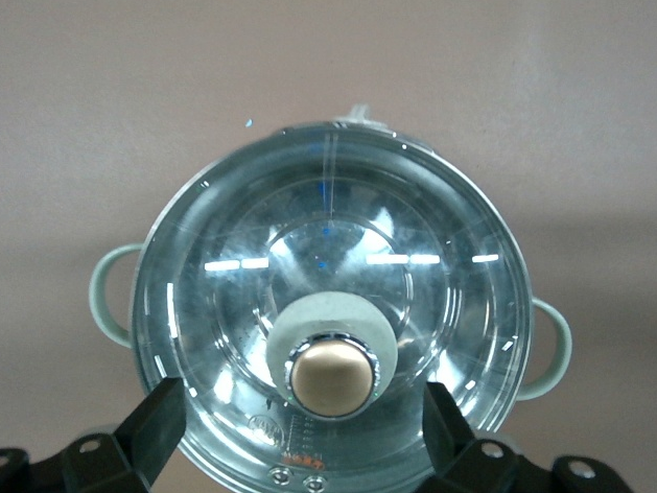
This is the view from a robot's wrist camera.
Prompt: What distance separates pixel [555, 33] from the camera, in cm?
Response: 34.4 cm

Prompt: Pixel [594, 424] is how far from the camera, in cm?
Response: 39.0 cm

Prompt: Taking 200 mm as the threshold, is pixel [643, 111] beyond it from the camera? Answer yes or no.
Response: yes

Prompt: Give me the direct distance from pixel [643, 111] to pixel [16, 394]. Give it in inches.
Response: 25.2 in

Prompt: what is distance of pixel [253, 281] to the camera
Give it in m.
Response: 0.273 m

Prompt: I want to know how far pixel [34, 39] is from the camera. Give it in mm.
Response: 349 mm

